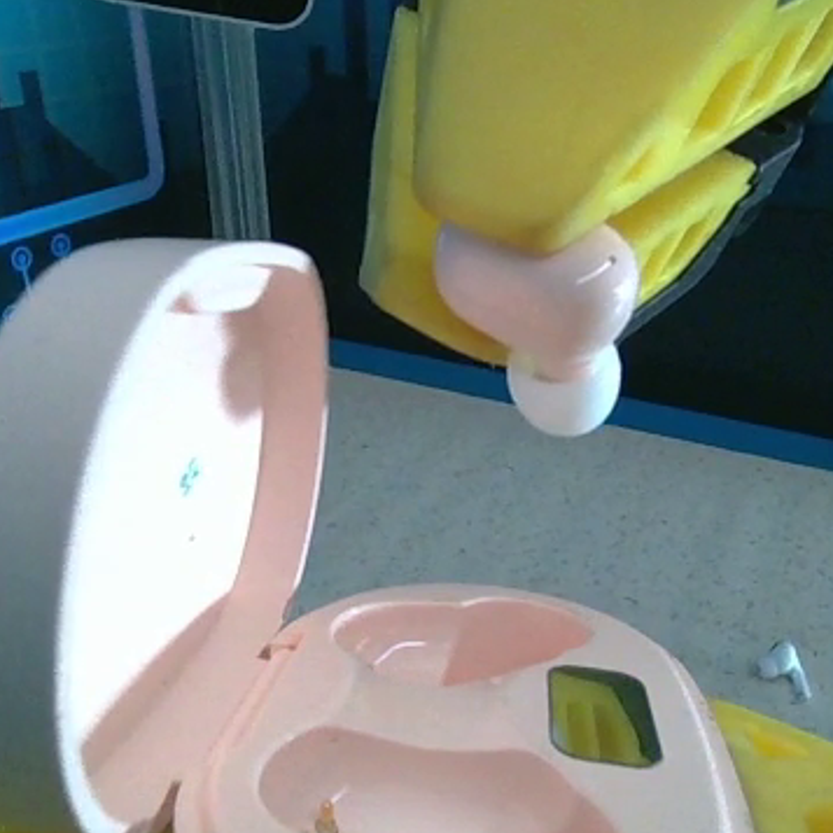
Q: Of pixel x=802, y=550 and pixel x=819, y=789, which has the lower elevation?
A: pixel x=802, y=550
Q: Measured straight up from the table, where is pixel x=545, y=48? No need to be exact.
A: 316 mm
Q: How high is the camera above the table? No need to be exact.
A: 323 mm
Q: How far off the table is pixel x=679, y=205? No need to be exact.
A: 295 mm
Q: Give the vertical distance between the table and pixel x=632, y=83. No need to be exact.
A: 313 mm
